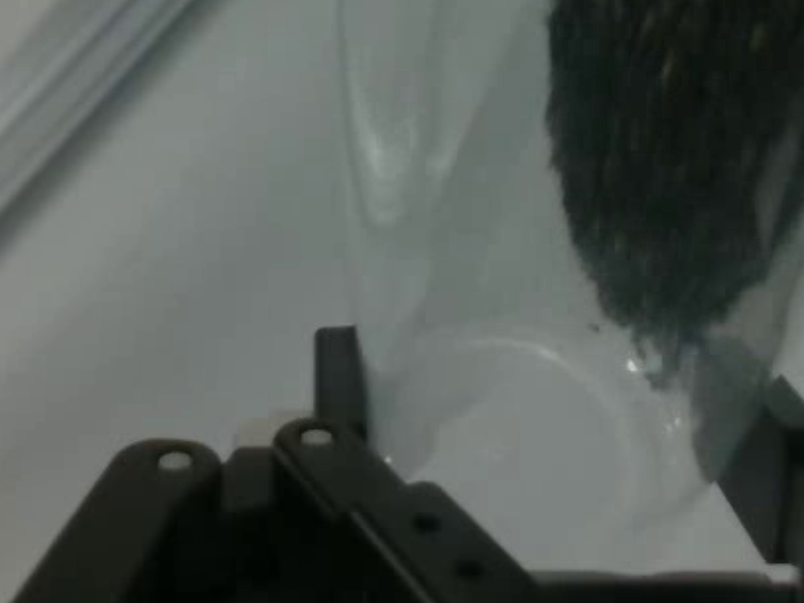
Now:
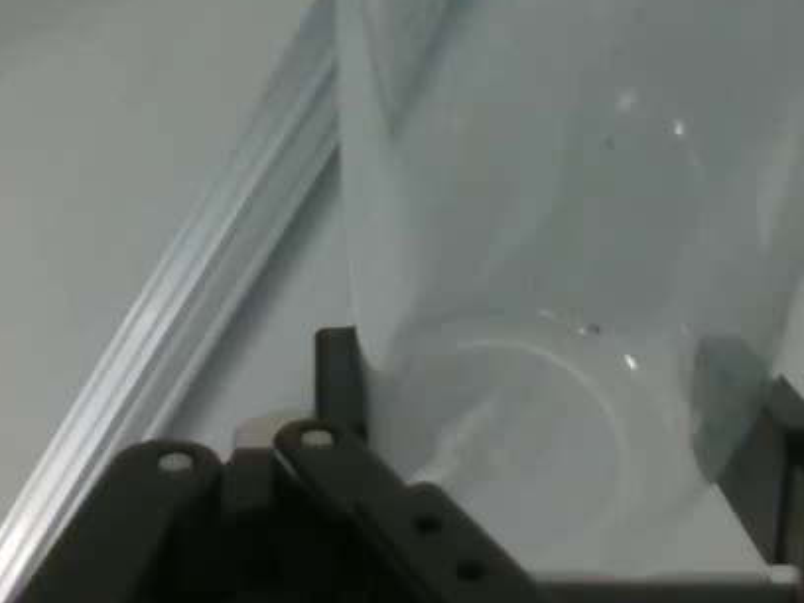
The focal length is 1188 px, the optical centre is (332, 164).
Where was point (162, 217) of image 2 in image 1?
out of view
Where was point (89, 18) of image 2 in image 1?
out of view
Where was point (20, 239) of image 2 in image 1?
out of view
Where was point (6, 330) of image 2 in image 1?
out of view
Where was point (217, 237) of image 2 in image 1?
out of view
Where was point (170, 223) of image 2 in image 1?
out of view
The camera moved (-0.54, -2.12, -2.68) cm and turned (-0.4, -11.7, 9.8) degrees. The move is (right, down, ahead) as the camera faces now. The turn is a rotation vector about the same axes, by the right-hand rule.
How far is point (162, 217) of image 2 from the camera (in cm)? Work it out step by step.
Same point in image 1: out of view, so can't triangulate
Estimated depth: about 112.1 cm
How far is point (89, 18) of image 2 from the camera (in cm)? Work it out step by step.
Same point in image 1: out of view, so can't triangulate
Estimated depth: about 123.1 cm
